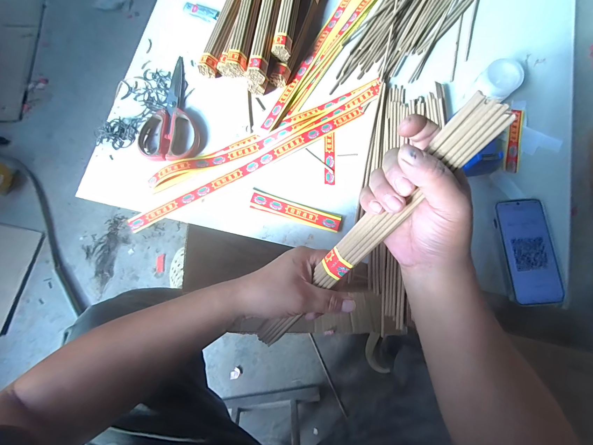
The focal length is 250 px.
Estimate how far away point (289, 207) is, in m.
0.407
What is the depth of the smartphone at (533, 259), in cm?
38.4
